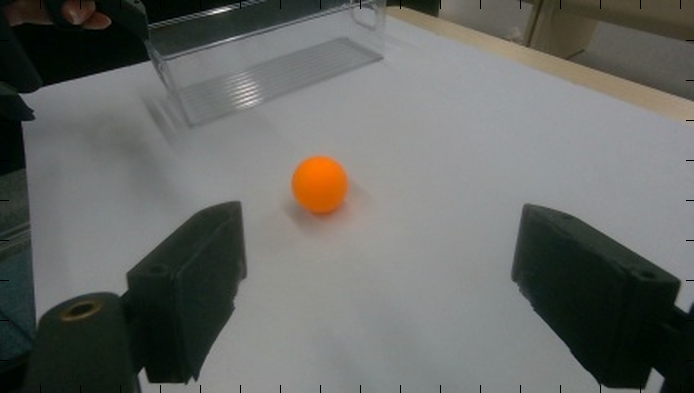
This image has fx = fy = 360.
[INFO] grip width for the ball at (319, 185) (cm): 4.0
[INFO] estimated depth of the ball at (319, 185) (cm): 24.1
